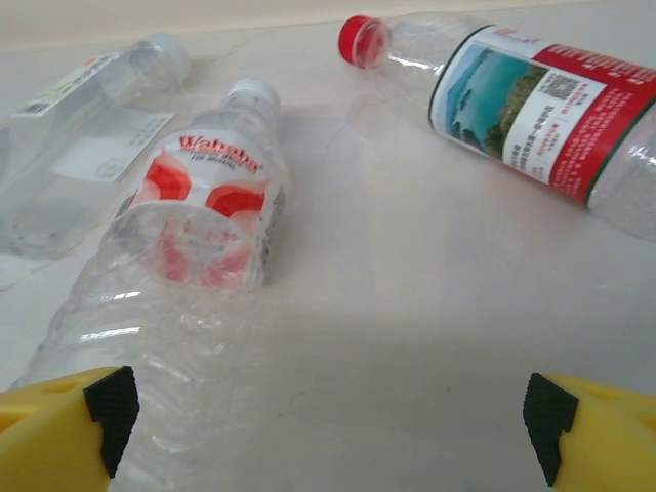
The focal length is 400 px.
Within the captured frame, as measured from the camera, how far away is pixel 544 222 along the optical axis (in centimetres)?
19.7

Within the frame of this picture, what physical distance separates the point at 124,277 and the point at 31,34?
501 mm

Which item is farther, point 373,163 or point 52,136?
point 52,136

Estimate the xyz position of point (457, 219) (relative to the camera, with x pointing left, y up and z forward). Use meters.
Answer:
(-0.068, 0.013, 0.207)

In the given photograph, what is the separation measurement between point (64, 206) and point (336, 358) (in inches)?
8.35

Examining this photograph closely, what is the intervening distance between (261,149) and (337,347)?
0.323ft

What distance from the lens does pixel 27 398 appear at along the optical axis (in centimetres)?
7.4

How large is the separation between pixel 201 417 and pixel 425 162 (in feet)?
0.584

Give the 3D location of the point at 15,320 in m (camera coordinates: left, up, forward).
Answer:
(0.163, -0.039, 0.209)

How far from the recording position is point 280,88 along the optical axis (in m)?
0.313

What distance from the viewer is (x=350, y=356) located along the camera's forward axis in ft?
0.559

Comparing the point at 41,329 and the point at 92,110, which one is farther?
the point at 92,110

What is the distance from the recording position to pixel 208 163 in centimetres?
16.5

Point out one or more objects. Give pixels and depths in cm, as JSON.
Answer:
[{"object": "red-capped bottle", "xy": [513, 97], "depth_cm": 18.5}, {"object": "red-and-white-labelled bottle", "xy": [195, 236], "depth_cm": 15.7}]

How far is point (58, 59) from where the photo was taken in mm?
415

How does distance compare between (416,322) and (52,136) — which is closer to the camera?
(416,322)

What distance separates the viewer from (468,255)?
0.192m

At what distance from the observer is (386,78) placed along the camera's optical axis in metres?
0.279
